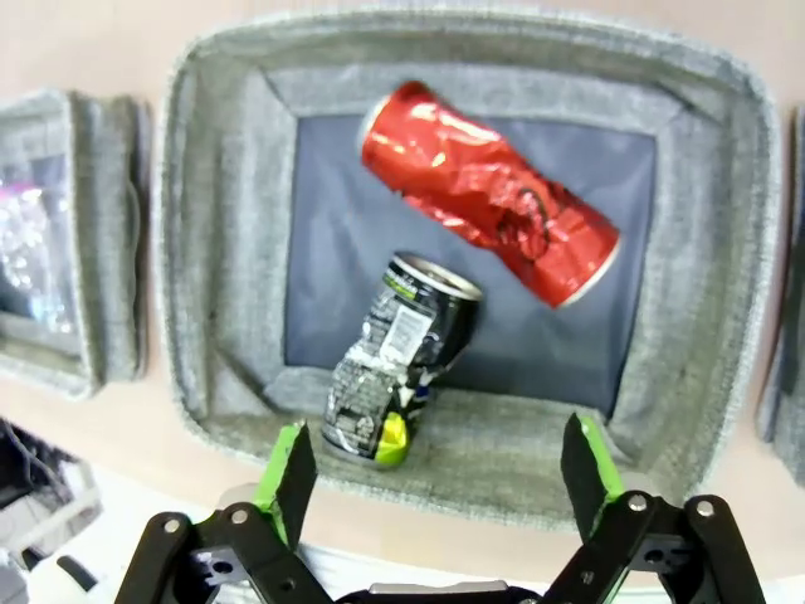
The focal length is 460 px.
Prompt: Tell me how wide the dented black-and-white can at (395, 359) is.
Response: 4.4 centimetres

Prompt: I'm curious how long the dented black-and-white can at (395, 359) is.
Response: 10.8 centimetres

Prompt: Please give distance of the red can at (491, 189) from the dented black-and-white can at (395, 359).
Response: 9.4 centimetres

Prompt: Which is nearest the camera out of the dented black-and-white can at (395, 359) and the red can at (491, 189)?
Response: The red can

